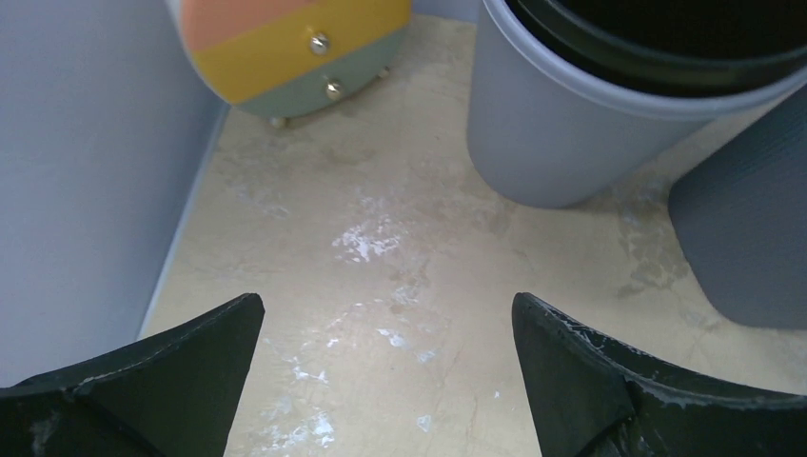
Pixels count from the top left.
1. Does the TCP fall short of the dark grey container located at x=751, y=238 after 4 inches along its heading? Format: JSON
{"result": true}
